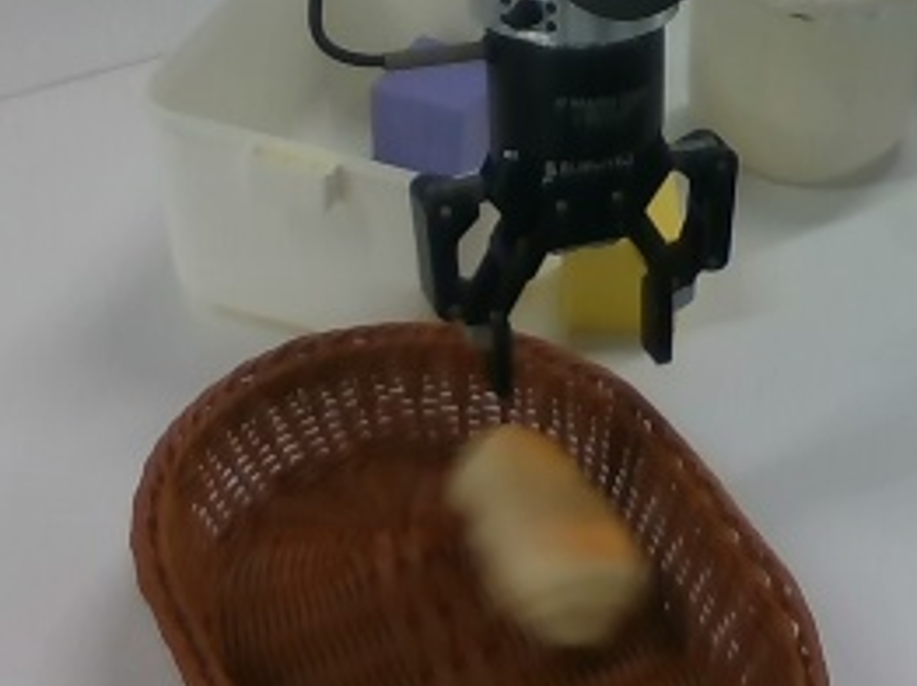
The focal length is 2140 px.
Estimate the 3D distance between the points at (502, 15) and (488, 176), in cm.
8.3
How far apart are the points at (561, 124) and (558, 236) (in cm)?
6.2
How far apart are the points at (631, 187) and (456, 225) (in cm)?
7.5
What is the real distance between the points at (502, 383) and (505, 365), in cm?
0.9
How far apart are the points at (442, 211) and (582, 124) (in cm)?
7.1
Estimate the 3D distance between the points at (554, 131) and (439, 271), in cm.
8.2
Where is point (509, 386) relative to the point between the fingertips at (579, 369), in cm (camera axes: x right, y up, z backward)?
-2.8, -0.4, 2.5
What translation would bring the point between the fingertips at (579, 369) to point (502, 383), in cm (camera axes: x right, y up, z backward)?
-3.1, -0.2, 2.7
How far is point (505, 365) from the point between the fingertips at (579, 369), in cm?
4.2
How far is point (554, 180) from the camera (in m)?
0.896
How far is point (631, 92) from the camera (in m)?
0.865
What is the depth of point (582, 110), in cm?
85.9
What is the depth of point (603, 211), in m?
0.911
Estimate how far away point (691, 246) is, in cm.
94.7
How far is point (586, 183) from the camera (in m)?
0.902
